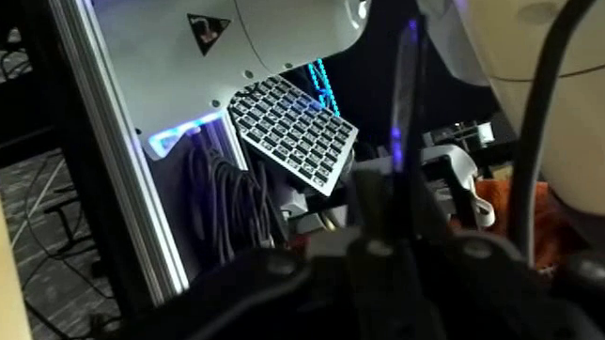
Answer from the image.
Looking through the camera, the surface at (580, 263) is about 12 cm away.
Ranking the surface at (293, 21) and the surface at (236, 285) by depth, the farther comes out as the surface at (293, 21).
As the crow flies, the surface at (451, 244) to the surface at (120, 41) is 51 cm.
